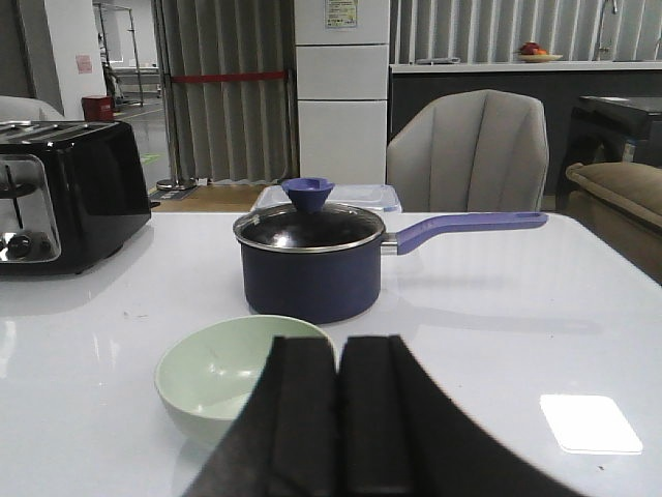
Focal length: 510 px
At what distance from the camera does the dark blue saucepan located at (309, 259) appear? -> 51.8 centimeters
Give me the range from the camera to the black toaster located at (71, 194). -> 63.5 centimeters
